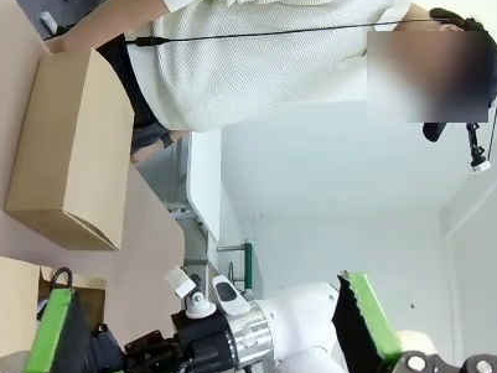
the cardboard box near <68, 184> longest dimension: 27.7 cm
